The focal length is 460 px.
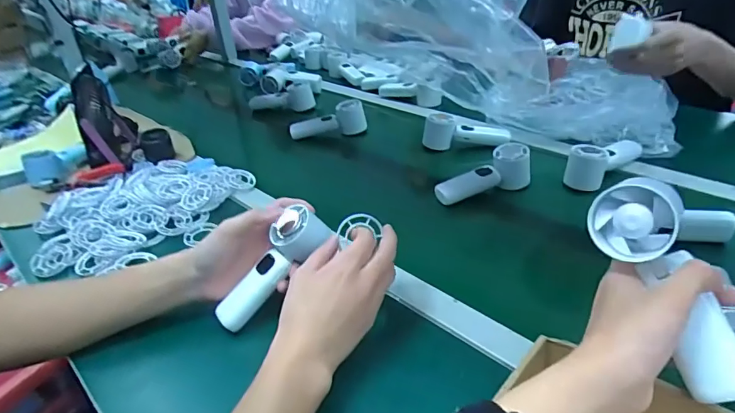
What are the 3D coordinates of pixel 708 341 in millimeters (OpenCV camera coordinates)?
(229, 91, 312)

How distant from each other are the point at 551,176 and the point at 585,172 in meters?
0.055

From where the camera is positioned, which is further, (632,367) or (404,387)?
(404,387)

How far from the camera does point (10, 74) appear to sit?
5.598ft

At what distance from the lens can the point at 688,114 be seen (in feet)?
3.365

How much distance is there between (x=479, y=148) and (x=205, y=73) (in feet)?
3.861

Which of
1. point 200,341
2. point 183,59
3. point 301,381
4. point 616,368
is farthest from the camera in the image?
point 183,59

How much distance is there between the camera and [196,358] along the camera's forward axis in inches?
22.95

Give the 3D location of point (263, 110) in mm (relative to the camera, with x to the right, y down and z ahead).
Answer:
(-264, -243, 1181)

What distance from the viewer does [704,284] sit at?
291mm

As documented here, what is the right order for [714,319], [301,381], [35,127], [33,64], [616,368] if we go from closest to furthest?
[616,368] → [714,319] → [301,381] → [35,127] → [33,64]

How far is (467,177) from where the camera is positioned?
2.348ft

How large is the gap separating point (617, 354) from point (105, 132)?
931 millimetres

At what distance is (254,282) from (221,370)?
0.161 meters

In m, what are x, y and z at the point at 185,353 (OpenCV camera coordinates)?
(-0.225, 0.182, 0.575)

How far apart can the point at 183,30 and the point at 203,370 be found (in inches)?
56.22

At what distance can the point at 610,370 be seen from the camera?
0.925ft

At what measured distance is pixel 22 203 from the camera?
2.759 feet

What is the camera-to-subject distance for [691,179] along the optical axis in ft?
2.325

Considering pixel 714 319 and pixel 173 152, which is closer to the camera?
pixel 714 319

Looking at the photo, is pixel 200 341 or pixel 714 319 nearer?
pixel 714 319

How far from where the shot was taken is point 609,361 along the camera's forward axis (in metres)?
0.283

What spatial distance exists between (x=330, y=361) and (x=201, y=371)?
0.260 metres
